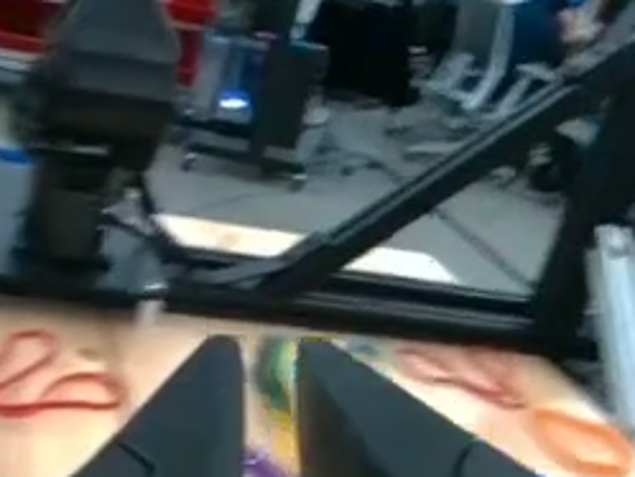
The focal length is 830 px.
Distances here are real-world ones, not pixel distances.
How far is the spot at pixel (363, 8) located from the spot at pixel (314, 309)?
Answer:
Approximately 145.4 inches
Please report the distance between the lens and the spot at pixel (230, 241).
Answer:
Approximately 25.8 inches
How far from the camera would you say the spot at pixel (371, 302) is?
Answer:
Approximately 23.2 inches
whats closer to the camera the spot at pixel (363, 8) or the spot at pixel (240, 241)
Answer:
The spot at pixel (240, 241)
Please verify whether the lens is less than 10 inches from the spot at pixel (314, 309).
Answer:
Nope
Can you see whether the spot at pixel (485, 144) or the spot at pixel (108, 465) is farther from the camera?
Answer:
The spot at pixel (485, 144)
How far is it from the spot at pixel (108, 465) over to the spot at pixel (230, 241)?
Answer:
Approximately 23.2 inches
